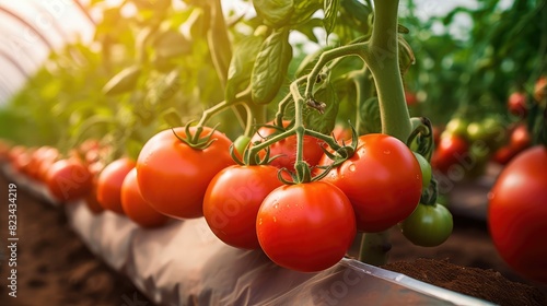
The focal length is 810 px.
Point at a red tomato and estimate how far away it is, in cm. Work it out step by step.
Location: (379, 181)
Edges: (369, 134), (388, 227)
Span in the image = sqrt((388 - 369)**2 + (227 - 134)**2) = 95 px
True span ~ 6.6 cm
Depth = focal length * true span / span in the image = 810 * 6.6 / 95 = 56.3 cm
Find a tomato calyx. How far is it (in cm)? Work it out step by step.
Location: (196, 137)
Edges: (173, 133), (216, 139)
Span in the image = sqrt((216 - 173)**2 + (139 - 133)**2) = 43 px
True span ~ 3.5 cm
Depth = focal length * true span / span in the image = 810 * 3.5 / 43 = 65.9 cm
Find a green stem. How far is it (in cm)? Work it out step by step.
Location: (299, 125)
Edges: (295, 82), (301, 180)
Span in the image = sqrt((301 - 295)**2 + (180 - 82)**2) = 98 px
True span ~ 6.8 cm
Depth = focal length * true span / span in the image = 810 * 6.8 / 98 = 56.2 cm
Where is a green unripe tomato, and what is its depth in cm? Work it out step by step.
Location: (428, 225)
Edges: (403, 232), (452, 220)
Span in the image = sqrt((452 - 403)**2 + (232 - 220)**2) = 50 px
True span ~ 4.0 cm
Depth = focal length * true span / span in the image = 810 * 4.0 / 50 = 64.8 cm
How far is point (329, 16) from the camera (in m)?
0.586
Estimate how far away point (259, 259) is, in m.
0.687
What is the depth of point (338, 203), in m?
0.548
